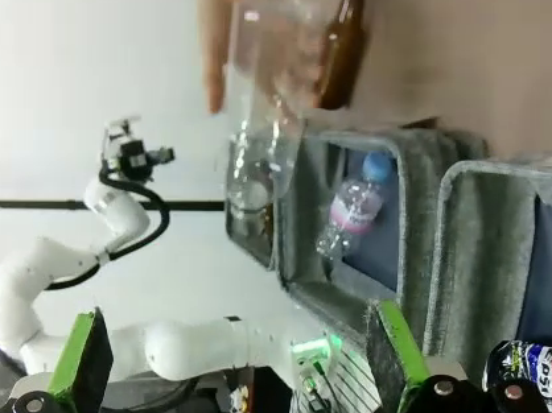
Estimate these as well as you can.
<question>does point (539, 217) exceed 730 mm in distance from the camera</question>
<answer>No</answer>
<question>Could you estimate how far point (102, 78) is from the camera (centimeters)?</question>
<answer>Approximately 129.1 cm.</answer>
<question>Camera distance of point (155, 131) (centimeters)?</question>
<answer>It's roughly 135.1 cm from the lens.</answer>
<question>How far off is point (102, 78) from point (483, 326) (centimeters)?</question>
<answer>Roughly 123.0 cm in a straight line.</answer>
